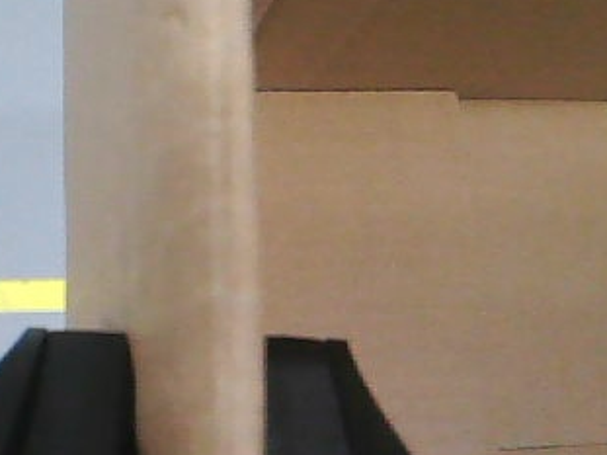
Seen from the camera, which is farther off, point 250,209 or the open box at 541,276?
It's the open box at 541,276.

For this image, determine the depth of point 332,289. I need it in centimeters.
Roughly 34.4 cm.

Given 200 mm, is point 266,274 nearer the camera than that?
no

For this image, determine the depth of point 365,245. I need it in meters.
About 0.356 m.

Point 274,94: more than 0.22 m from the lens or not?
yes

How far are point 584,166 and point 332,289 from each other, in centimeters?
About 12.2 cm.

